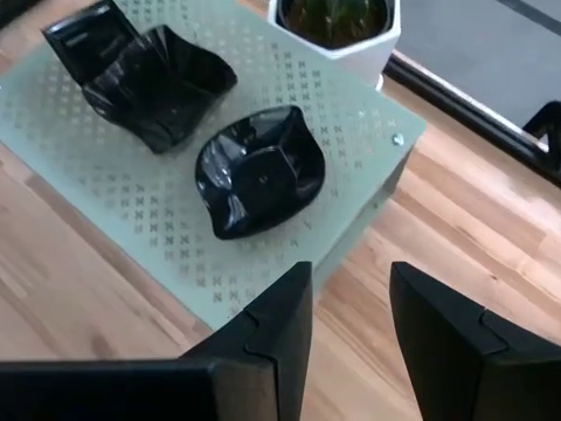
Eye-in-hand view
[request] Find the real distance, not the image one, between the spot at pixel (x=450, y=254) and the spot at pixel (x=256, y=278).
[reply] Approximately 25.2 cm
[request] Give the depth of the spot at pixel (x=463, y=121) relative to the camera.
[reply] Approximately 45.8 cm
[request] How far back from the lens is the spot at pixel (x=200, y=186)?
[reply] Approximately 26.4 cm
[request] Looking from the camera, how much further away is the spot at pixel (x=382, y=45) than the spot at pixel (x=256, y=278)?
[reply] Approximately 8.1 cm
[request] Give me the depth of the spot at pixel (x=450, y=254).
[reply] Approximately 41.1 cm
[request] Taking depth into account, what's the distance between the spot at pixel (x=255, y=147) and the spot at pixel (x=200, y=186)?
[reply] Approximately 4.7 cm
[request] What is the distance between the camera and the spot at pixel (x=255, y=147)?
[reply] Approximately 27.5 cm
